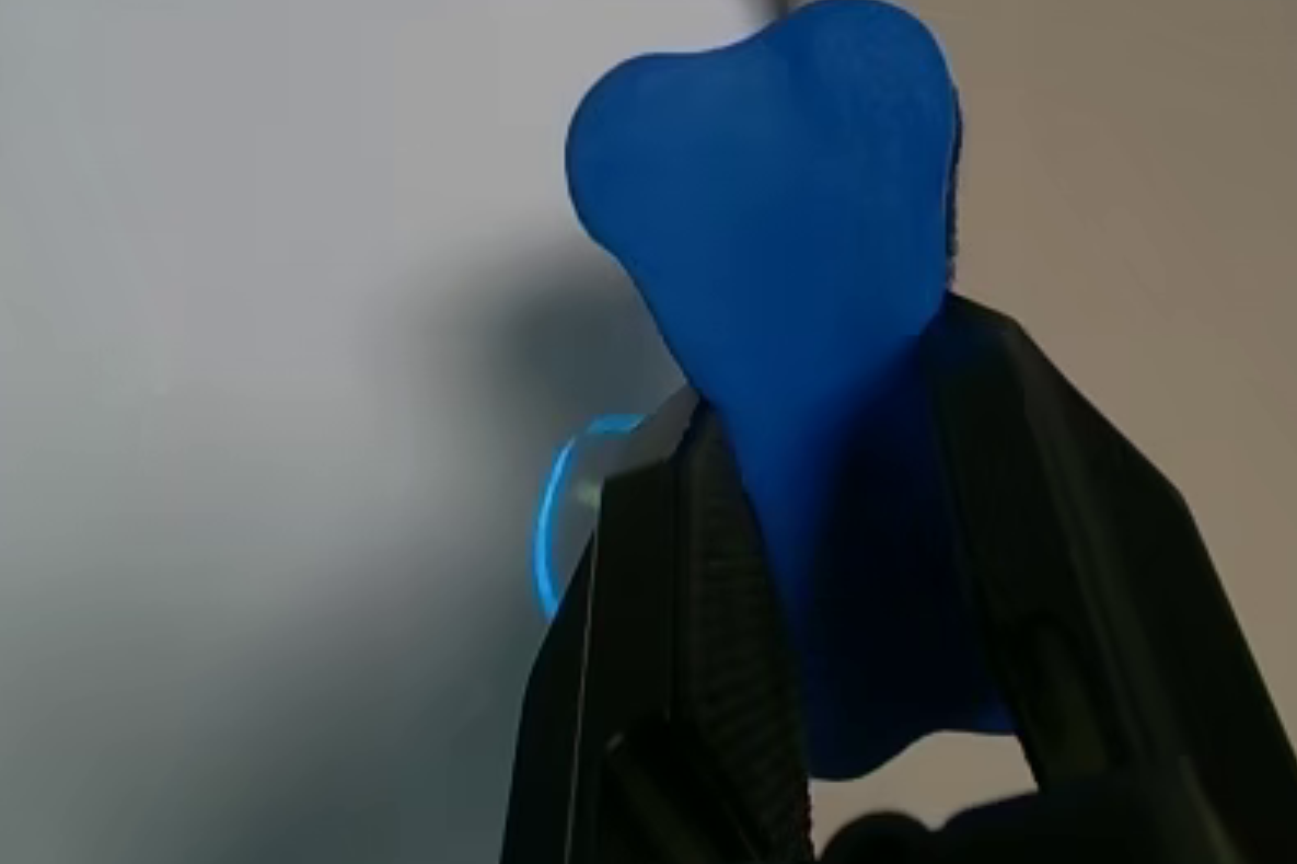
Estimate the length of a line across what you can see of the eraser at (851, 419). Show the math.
Actual size ≈ 7.6 cm
Endpoints: (732, 47), (950, 726)
Size in the image = √((950 − 732)² + (726 − 47)²) = 713 px
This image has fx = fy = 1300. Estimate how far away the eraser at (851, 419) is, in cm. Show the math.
Depth = focal length × actual size ÷ size in the image = 1300 × 7.6 ÷ 713 = 13.9 cm
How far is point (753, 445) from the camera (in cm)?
13.5
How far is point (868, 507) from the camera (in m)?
0.136
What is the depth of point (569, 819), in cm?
8.9
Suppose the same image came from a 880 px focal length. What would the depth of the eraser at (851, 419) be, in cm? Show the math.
Depth = focal length × actual size ÷ size in the image = 880 × 7.6 ÷ 713 = 9.4 cm
